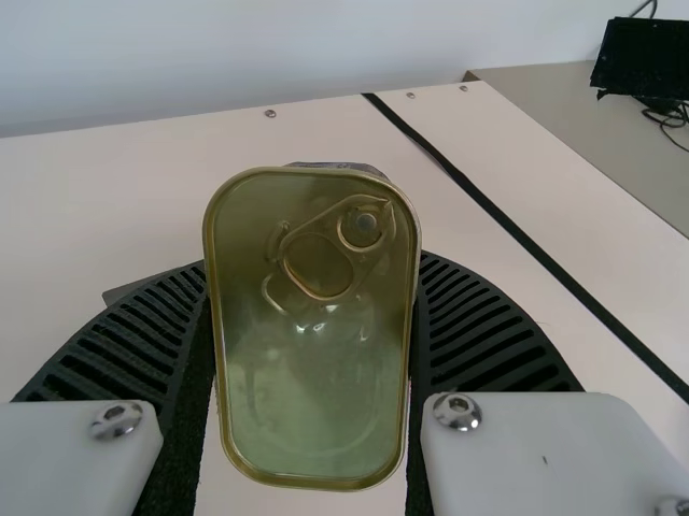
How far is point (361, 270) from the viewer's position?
10.5cm

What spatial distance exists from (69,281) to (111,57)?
10.18 inches

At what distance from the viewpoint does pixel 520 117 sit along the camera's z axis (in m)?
0.74

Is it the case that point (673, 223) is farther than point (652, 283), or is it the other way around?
point (673, 223)

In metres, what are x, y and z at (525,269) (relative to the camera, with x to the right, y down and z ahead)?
(0.207, 0.021, 0.478)

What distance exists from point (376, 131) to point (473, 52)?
15.03 inches

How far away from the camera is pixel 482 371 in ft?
0.27

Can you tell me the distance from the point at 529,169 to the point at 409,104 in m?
0.20

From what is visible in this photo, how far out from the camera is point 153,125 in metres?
0.45

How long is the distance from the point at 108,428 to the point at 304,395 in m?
0.06

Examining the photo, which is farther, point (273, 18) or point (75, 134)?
point (273, 18)

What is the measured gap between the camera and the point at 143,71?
46.4cm

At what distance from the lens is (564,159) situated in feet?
2.25

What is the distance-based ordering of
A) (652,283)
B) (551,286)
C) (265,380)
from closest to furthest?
1. (265,380)
2. (551,286)
3. (652,283)

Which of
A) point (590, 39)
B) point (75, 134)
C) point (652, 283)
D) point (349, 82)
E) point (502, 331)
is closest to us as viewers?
point (502, 331)

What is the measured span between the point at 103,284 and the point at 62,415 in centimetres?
29.0

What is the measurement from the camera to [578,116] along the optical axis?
0.85 meters

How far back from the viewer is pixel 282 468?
0.12 metres

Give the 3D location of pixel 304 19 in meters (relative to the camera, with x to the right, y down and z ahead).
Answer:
(-0.052, -0.299, 0.538)

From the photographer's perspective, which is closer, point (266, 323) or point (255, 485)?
point (266, 323)

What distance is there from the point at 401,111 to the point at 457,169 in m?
0.13

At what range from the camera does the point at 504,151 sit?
25.30 inches

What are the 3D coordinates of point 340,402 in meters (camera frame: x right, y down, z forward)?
(-0.001, 0.041, 0.112)
